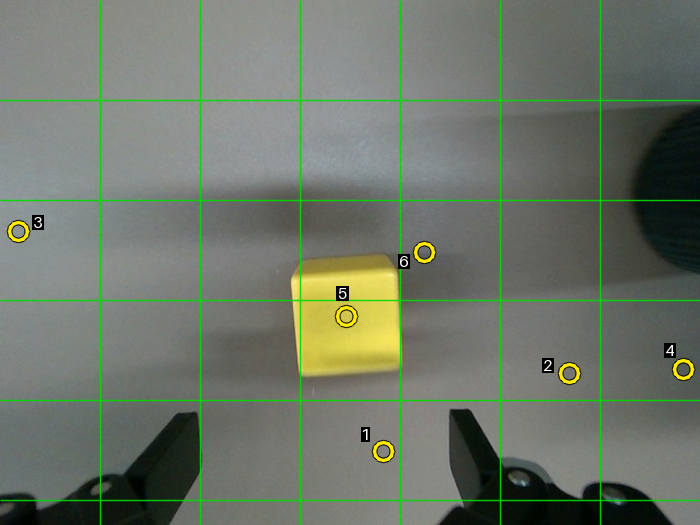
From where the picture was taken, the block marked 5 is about 8in away.
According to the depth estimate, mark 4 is 10in from the camera.
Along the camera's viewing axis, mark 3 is 9in out.
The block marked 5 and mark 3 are 8in apart.
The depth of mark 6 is 10in.
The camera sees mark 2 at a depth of 10in.
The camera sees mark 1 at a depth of 10in.
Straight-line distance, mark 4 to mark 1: 8in.
